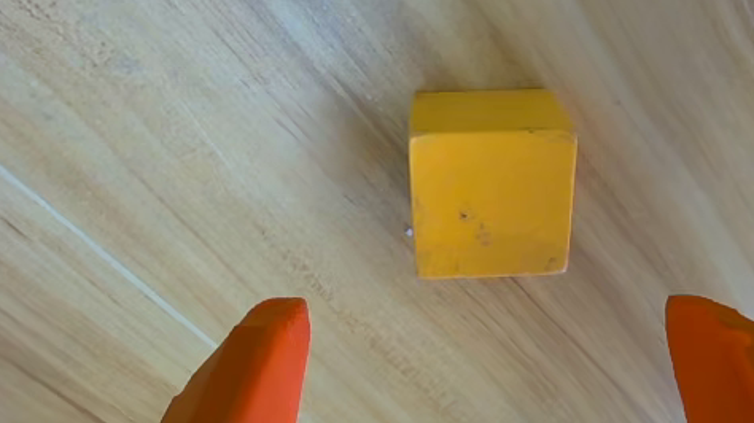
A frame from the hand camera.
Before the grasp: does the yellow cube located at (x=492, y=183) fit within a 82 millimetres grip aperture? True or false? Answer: True.
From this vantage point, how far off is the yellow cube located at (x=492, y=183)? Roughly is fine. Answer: About 0.15 metres.
